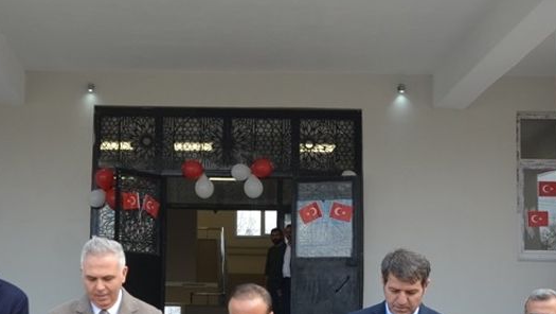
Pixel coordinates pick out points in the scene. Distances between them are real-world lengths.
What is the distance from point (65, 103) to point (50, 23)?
6.30 ft

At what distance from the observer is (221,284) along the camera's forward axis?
16.1m

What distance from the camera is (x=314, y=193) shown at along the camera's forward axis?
460 inches

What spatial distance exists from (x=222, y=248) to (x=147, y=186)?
16.0ft

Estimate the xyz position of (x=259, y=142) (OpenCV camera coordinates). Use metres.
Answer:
(-0.22, -0.17, 11.91)

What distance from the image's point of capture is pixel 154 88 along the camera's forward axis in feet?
38.7

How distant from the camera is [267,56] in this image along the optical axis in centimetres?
1128

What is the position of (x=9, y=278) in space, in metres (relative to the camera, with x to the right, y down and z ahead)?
(-3.15, 1.42, 11.44)

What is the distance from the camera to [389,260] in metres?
3.65

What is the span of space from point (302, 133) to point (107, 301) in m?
8.53

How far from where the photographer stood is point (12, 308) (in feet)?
11.7

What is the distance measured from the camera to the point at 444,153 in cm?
1206

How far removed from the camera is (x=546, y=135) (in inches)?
488

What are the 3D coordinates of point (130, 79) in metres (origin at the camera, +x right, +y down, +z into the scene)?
(-1.74, -0.92, 11.80)

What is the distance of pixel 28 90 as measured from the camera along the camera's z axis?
11.7 metres

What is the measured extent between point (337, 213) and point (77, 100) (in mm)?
3312

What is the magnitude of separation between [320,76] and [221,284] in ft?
17.1

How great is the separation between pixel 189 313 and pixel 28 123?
5071 millimetres
